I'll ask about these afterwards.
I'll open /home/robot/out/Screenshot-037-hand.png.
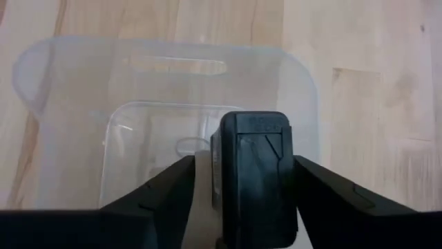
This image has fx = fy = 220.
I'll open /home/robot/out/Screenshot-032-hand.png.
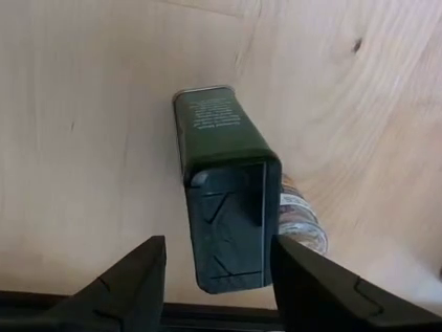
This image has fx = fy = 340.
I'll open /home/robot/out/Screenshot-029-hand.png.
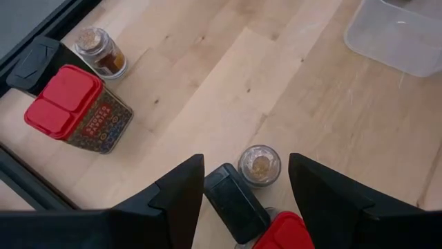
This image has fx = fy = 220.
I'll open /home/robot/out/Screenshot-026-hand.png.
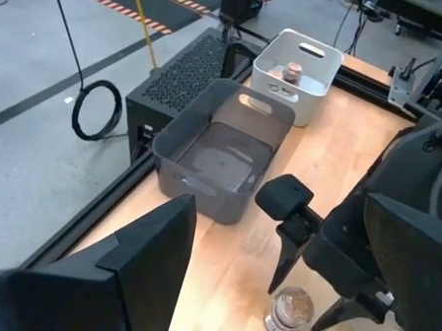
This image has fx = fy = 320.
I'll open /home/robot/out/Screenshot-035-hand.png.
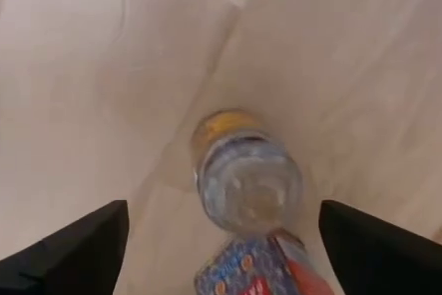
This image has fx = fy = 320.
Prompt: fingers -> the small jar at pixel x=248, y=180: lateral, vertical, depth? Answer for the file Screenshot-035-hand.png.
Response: Getting the fingertips onto the small jar at pixel x=248, y=180 requires moving 0.010 m right, 0.009 m up and 0.013 m forward.

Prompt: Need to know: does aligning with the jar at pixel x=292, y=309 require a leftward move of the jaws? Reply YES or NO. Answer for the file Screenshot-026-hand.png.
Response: NO.

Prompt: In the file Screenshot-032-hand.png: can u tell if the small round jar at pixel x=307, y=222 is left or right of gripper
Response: With the gripper as reference, the small round jar at pixel x=307, y=222 sits to the right.

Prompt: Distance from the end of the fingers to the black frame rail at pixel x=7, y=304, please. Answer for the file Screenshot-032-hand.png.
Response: From the fingertips, the distance to the black frame rail at pixel x=7, y=304 comes to 0.189 m.

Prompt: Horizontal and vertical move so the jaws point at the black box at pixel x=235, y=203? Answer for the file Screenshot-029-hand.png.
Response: Before approaching the black box at pixel x=235, y=203, the arm must first move 0.001 m left and 0.056 m down.

